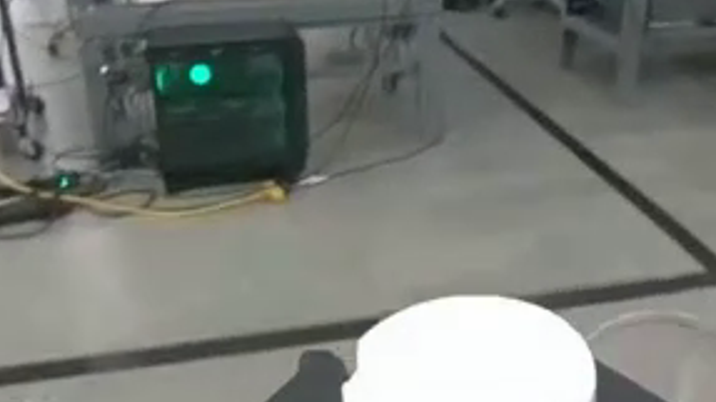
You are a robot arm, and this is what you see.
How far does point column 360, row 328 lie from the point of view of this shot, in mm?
1983mm.
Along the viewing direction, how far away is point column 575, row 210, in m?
2.48m.
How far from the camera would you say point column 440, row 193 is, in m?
2.66m.
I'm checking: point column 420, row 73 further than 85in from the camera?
Yep.
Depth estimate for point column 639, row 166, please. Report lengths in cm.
271cm.
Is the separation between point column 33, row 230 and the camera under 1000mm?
Nope.
